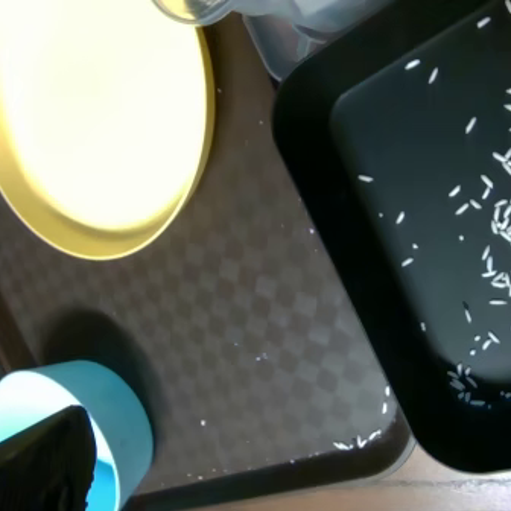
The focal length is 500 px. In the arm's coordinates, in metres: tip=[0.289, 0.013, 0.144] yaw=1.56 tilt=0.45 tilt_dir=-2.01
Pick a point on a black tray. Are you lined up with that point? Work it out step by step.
Black tray: at (362, 122)
Going straight down, the gripper lands at: (447, 273)
Error right in the picture ≈ -0.044 m
Error up in the picture ≈ 0.069 m
Picture right, in the arm's axes = (cos(yaw), sin(yaw)) = (cos(1.56), sin(1.56)) = (0.011, 1.000)
Picture up, in the arm's axes = (-sin(yaw), cos(yaw)) = (-1.000, 0.011)
Move = error right × picture right + error up × picture up = -0.044 × (0.011, 1.000) + 0.069 × (-1.000, 0.011) = (-0.069, -0.043) m
Target = tip + move = (0.289, 0.013) + (-0.069, -0.043) = (0.220, -0.030) m
Distance to move = √((-0.069)² + (-0.043)²) = 0.081 m
Lined up (within 0.02 m)? 0.081 ≥ 0.02, so no
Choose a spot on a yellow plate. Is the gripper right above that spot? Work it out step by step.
Yellow plate: at (92, 90)
Going straight down, the gripper lands at: (447, 273)
Error right in the picture ≈ -0.214 m
Error up in the picture ≈ 0.091 m
Picture right, in the arm's axes = (cos(yaw), sin(yaw)) = (cos(1.56), sin(1.56)) = (0.011, 1.000)
Picture up, in the arm's axes = (-sin(yaw), cos(yaw)) = (-1.000, 0.011)
Move = error right × picture right + error up × picture up = -0.214 × (0.011, 1.000) + 0.091 × (-1.000, 0.011) = (-0.093, -0.213) m
Target = tip + move = (0.289, 0.013) + (-0.093, -0.213) = (0.196, -0.200) m
Distance to move = √((-0.093)² + (-0.213)²) = 0.232 m
Lined up (within 0.02 m)? 0.232 ≥ 0.02, so no
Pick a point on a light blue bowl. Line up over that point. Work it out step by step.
Light blue bowl: at (40, 390)
Going straight down, the gripper lands at: (447, 273)
Error right in the picture ≈ -0.244 m
Error up in the picture ≈ -0.095 m
Picture right, in the arm's axes = (cos(yaw), sin(yaw)) = (cos(1.56), sin(1.56)) = (0.011, 1.000)
Picture up, in the arm's axes = (-sin(yaw), cos(yaw)) = (-1.000, 0.011)
Move = error right × picture right + error up × picture up = -0.244 × (0.011, 1.000) + (-0.095) × (-1.000, 0.011) = (0.092, -0.245) m
Target = tip + move = (0.289, 0.013) + (0.092, -0.245) = (0.381, -0.232) m
Distance to move = √(0.092² + (-0.245)²) = 0.262 m
Lined up before the move (within 0.02 m)? 0.262 ≥ 0.02, so no
